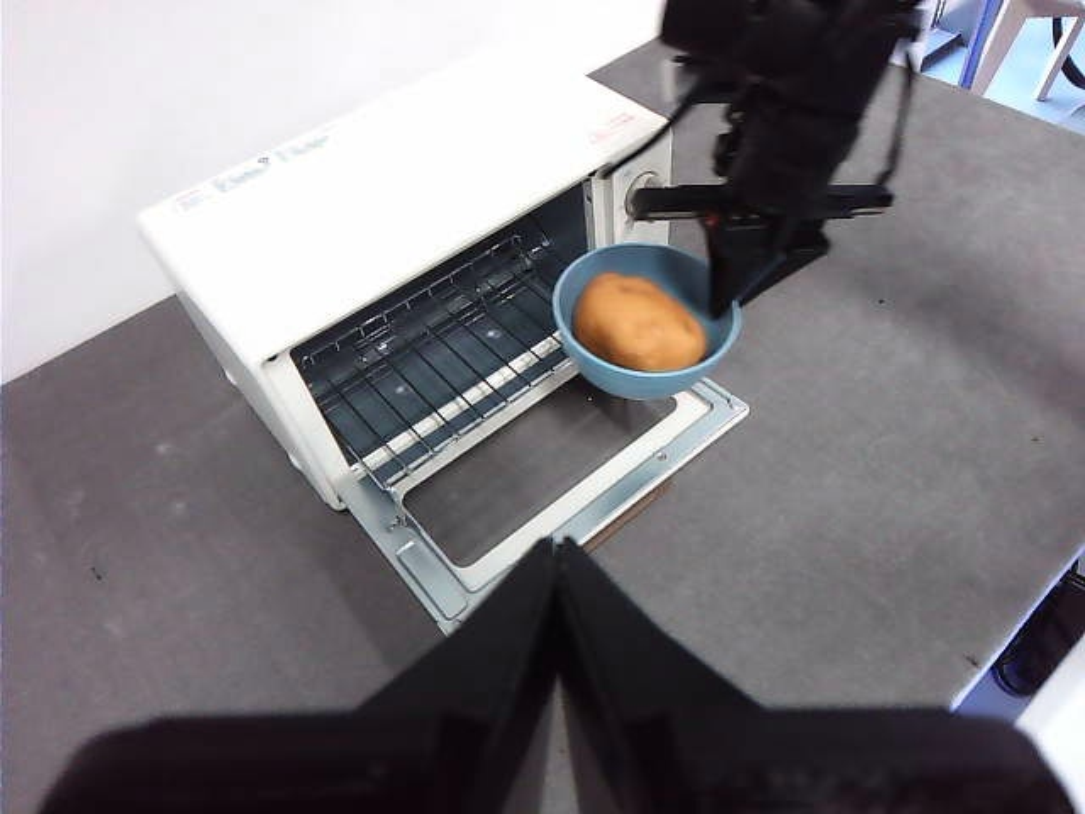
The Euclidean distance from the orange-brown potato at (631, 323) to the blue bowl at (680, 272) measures 0.066 m.
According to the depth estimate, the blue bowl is 0.559 m from the camera.
